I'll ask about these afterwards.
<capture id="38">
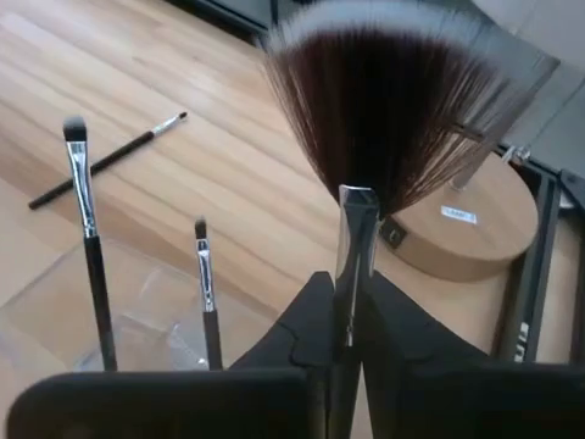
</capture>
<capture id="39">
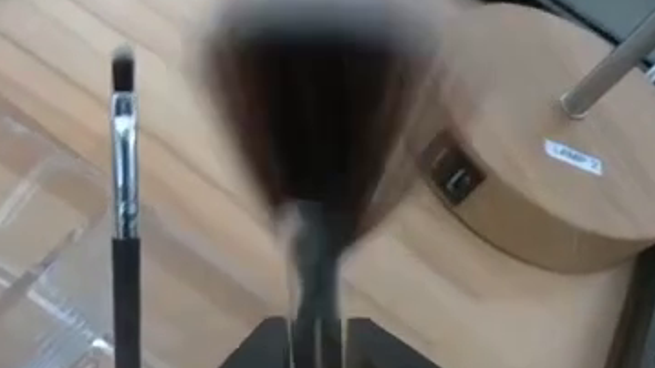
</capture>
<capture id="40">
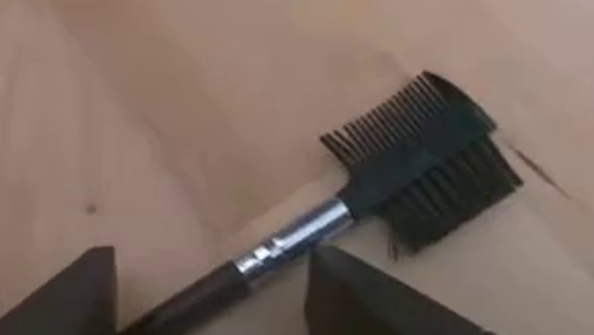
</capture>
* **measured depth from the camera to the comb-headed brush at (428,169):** 10.2 cm
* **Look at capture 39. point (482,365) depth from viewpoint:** 23.3 cm
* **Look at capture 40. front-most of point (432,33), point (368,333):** Point (368,333)
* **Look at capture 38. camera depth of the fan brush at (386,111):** 8.6 cm
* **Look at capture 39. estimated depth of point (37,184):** 20.8 cm
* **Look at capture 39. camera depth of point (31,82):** 23.2 cm
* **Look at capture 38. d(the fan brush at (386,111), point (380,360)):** 5.2 cm
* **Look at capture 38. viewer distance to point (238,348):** 23.9 cm
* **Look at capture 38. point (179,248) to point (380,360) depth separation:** 20.0 cm
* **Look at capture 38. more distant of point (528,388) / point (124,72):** Point (124,72)
